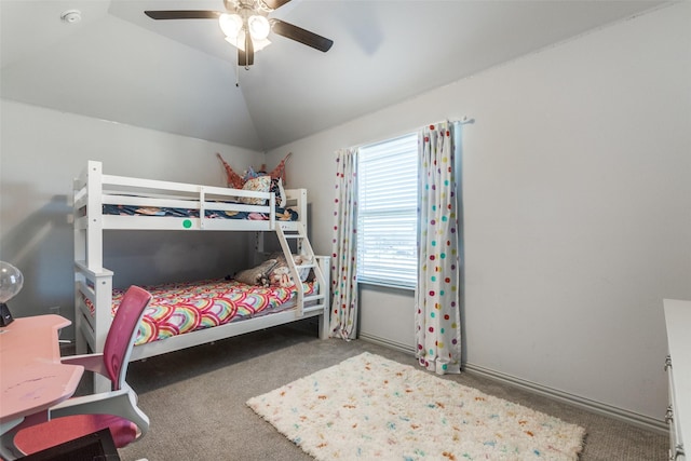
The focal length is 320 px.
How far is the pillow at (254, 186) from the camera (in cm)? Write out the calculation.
Edge pixels: (241, 189), (270, 189)
True span ≈ 29.3 cm
Span in the image = 270 − 241 = 29 px
Depth = focal length × true span / span in the image = 320 × 29.3 / 29 = 323.3 cm
